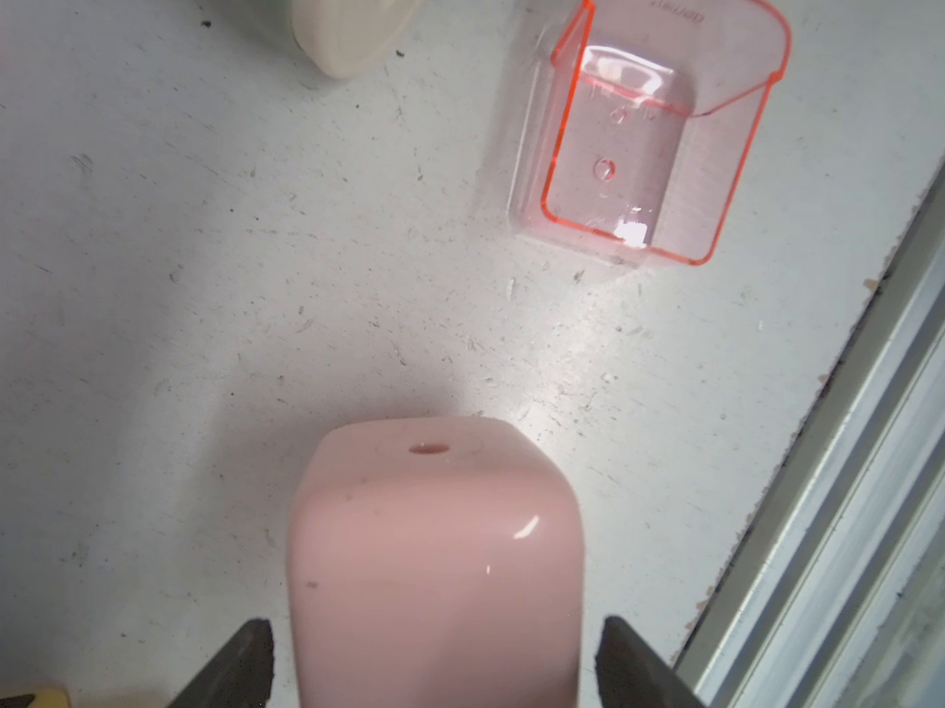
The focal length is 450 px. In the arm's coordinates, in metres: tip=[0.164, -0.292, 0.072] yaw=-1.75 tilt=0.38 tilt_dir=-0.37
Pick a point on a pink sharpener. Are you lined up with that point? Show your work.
Pink sharpener: pixel (434, 555)
Going straight down, the gripper lands at: (414, 629)
Gap right in the image ≈ 0.002 m
Gap up in the image ≈ 0.023 m
Image right, in the arm's axes = (cos(yaw), sin(yaw)) = (cos(-1.75), sin(-1.75)) = (-0.178, -0.984)
Image up, in the arm's axes = (-sin(yaw), cos(yaw)) = (0.984, -0.178)
Move = gap right * image right + gap up * image up = 0.002 * (-0.178, -0.984) + 0.023 * (0.984, -0.178) = (0.022, -0.006) m
Goal = tip + move = (0.164, -0.292) + (0.022, -0.006) = (0.186, -0.298) m
Distance to move = sqrt(0.022^2 + (-0.006)^2) = 0.023 m
Lined up (within 0.02 m)? 0.023 >= 0.02, so no
